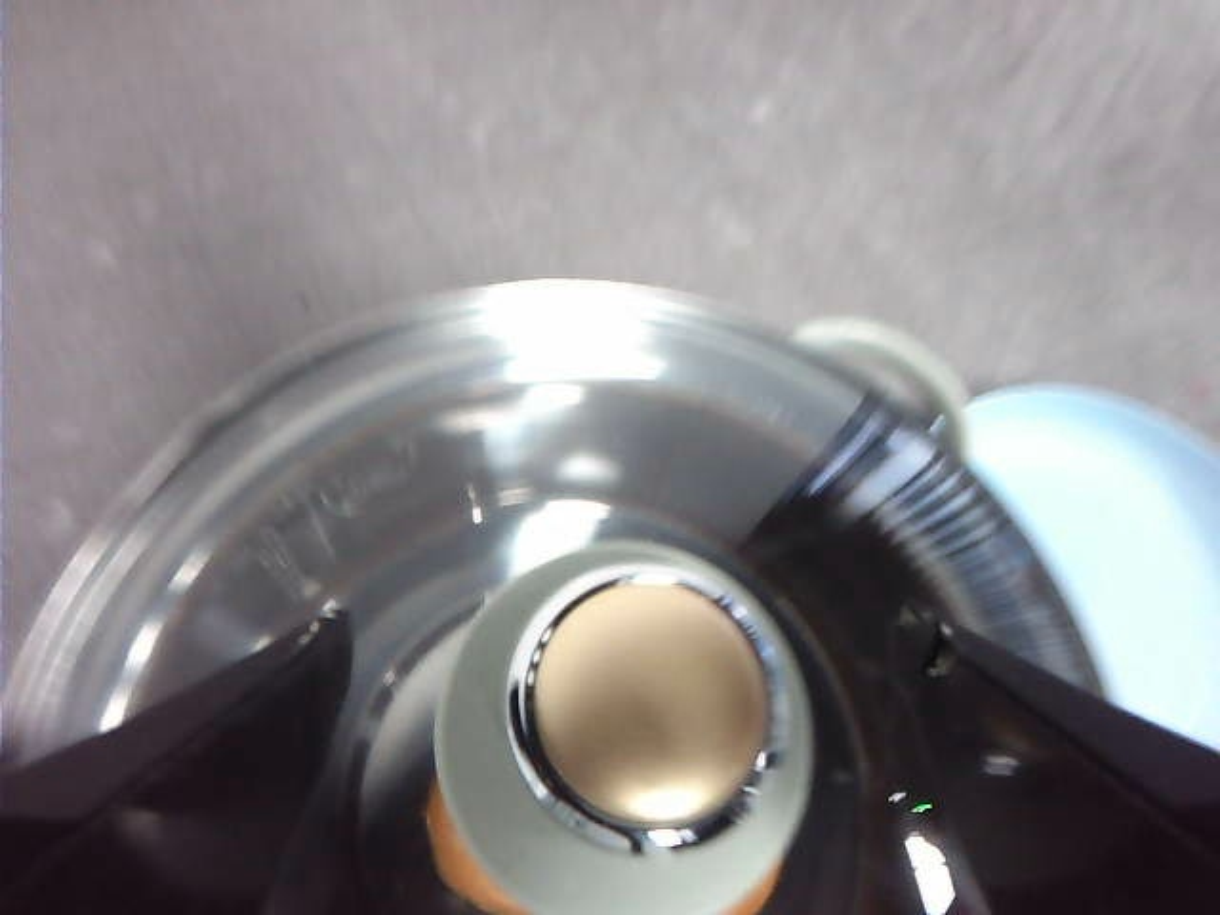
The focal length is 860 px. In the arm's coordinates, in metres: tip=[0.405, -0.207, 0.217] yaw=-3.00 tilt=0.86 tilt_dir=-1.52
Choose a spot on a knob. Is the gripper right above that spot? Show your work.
Knob: at (649, 715)
Where the gripper would land: (613, 664)
Gap right in the picture ≈ 0.006 m
Gap up in the picture ≈ -0.008 m
Picture right, in the arm's axes = (cos(yaw), sin(yaw)) = (cos(-3.00), sin(-3.00)) = (-0.990, -0.141)
Picture up, in the arm's axes = (-sin(yaw), cos(yaw)) = (0.141, -0.990)
Move = gap right × picture right + gap up × picture up = 0.006 × (-0.990, -0.141) + (-0.008) × (0.141, -0.990) = (-0.007, 0.007) m
Target = tip + move = (0.405, -0.207) + (-0.007, 0.007) = (0.398, -0.200) m
Distance to move = √((-0.007)² + 0.007²) = 0.010 m
Lined up (within 0.02 m)? 0.010 < 0.02, so yes
